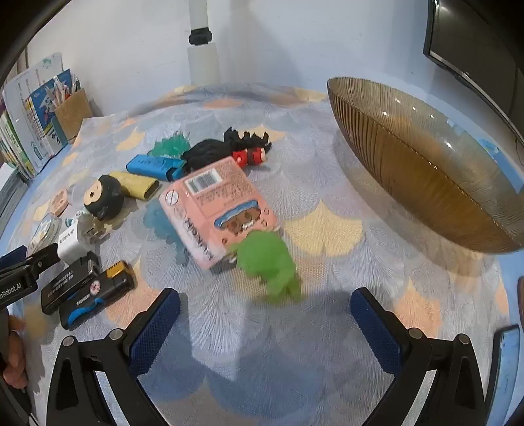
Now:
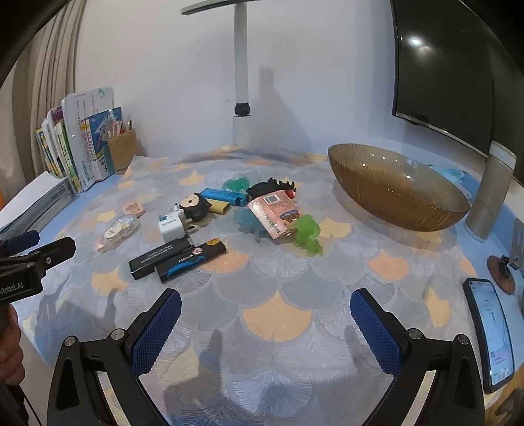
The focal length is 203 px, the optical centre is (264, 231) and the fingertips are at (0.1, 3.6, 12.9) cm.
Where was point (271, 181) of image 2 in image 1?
[227, 135]
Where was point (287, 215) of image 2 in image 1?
[231, 218]
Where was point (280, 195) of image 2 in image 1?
[224, 170]
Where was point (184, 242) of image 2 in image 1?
[84, 268]
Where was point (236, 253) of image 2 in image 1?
[149, 288]
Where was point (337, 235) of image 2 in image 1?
[334, 250]
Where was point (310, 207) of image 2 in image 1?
[291, 181]
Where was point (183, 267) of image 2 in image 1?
[81, 314]
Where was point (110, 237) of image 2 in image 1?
[31, 253]
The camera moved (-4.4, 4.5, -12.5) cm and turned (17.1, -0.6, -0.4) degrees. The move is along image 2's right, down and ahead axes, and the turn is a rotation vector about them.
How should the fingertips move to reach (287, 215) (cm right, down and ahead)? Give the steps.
Same point in image 1: (231, 218)
Lens distortion: small
Without the rotation = (231, 218) rotated by (-17.1, 0.6, 0.4) degrees = (232, 279)
Parallax in y = 279 - 215 = 64 px
Pixels from centre = 279 - 231 = 48 px
Depth = (focal length · move down - pixels from centre · move ahead) / parallax = (203 · 4.5 - 48 · (-12.5)) / 64 = (913.5 - (-600)) / 64 = 1513.5 / 64 = 23.6 cm
Right of the camera = (x - centre x) · depth / focal length = (287 - 264) · 23.6 / 203 = 2.7 cm
Down from the camera = (y - centre y) · depth / focal length = (215 - 231) · 23.6 / 203 = -1.9 cm
Offset = (right, down, depth) - fingertips = (2.7, -1.9, 23.6) - (0.1, 3.6, 12.9) = (2.6, -5.5, 10.7) cm
Would closing now pinch that exact spot? no
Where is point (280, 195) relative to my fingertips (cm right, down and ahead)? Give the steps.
Same point in image 1: (224, 170)
Lens distortion: small
Without the rotation = (224, 170) rotated by (-17.1, 0.6, 0.4) degrees = (228, 232)
Parallax in x = 228 - 280 = -52 px
Pixels from centre = 228 - 264 = -36 px
Depth = (focal length · move right - pixels from centre · move ahead) / parallax = (203 · (-4.4) - (-36) · (-12.5)) / (-52) = (-893.2 - 450) / (-52) = -1343.2 / (-52) = 25.8 cm
Right of the camera = (x - centre x) · depth / focal length = (280 - 264) · 25.8 / 203 = 2.0 cm
Down from the camera = (y - centre y) · depth / focal length = (195 - 231) · 25.8 / 203 = -4.6 cm
Offset = (right, down, depth) - fingertips = (2.0, -4.6, 25.8) - (0.1, 3.6, 12.9) = (1.9, -8.2, 12.9) cm
Would closing now pinch that exact spot? no
